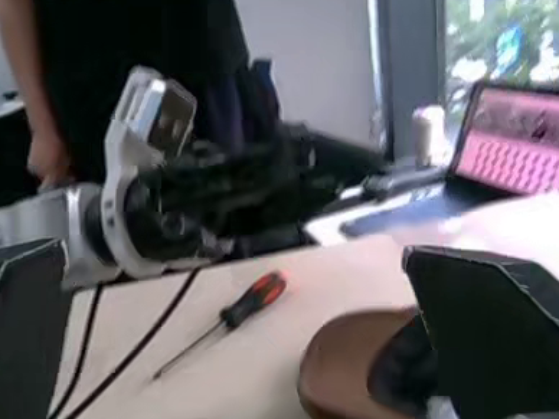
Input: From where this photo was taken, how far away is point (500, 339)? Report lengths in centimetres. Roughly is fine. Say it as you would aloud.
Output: Eight centimetres.
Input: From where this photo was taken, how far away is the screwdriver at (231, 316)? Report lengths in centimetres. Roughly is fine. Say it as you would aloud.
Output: Fifty-six centimetres.
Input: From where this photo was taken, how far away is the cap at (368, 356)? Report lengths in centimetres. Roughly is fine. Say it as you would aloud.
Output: Forty-five centimetres.
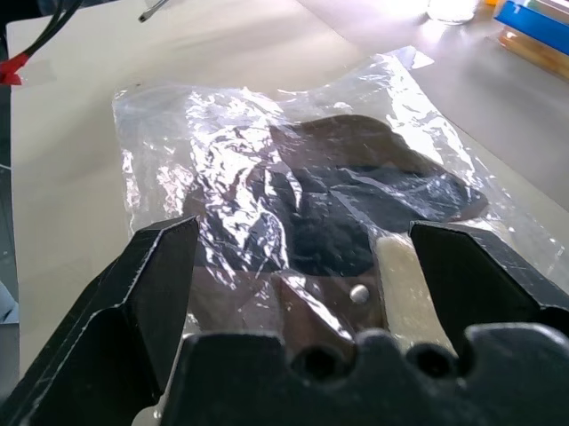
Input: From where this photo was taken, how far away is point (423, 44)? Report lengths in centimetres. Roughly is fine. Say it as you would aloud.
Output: Forty-one centimetres.
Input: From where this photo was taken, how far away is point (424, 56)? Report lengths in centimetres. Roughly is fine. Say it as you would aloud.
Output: Thirty-nine centimetres.
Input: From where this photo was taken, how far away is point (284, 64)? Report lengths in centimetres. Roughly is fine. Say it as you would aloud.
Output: Thirty-nine centimetres.
